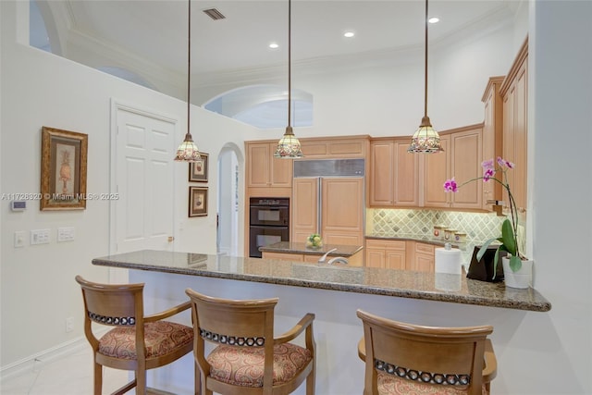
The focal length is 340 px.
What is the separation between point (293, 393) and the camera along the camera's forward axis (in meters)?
2.09

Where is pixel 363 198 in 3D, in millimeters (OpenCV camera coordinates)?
(991, 14, 5086)

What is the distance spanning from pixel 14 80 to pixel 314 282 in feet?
9.42

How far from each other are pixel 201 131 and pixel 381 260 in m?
3.15

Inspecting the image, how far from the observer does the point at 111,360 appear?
6.12 feet

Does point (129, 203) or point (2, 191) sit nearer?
point (2, 191)

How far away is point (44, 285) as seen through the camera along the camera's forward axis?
2.95m

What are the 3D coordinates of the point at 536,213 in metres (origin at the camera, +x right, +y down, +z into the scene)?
(1.12, 0.07, 1.59)

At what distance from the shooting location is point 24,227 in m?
2.80

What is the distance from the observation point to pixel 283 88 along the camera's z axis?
6.38m

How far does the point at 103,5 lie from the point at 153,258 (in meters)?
3.41

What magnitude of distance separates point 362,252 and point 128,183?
312 cm

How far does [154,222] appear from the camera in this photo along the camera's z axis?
4066mm

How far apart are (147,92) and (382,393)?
12.5 ft

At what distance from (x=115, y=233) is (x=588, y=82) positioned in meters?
3.87

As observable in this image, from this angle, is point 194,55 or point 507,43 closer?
point 507,43

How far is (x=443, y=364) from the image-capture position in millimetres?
1230

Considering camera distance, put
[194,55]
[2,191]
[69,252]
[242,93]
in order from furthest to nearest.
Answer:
[242,93] → [194,55] → [69,252] → [2,191]

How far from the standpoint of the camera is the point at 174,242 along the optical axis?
4.34 metres

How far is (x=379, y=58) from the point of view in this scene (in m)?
5.46

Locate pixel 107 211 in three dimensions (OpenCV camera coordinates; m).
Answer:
(-1.92, 0.14, 3.50)

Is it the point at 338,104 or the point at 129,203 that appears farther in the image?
the point at 338,104

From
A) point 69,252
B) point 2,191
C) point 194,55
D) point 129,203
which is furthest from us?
point 194,55
